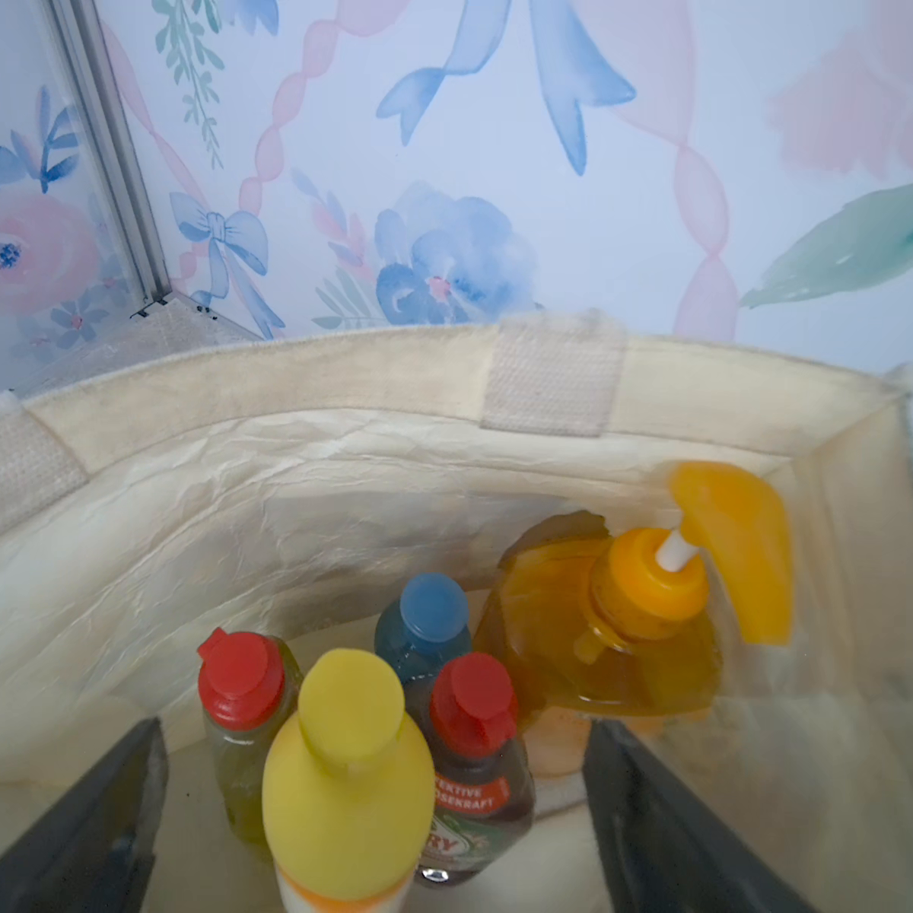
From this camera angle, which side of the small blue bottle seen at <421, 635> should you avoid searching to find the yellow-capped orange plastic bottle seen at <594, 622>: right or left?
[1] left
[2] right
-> 1
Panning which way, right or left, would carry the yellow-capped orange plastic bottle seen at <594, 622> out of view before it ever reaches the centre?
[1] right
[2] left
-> 2
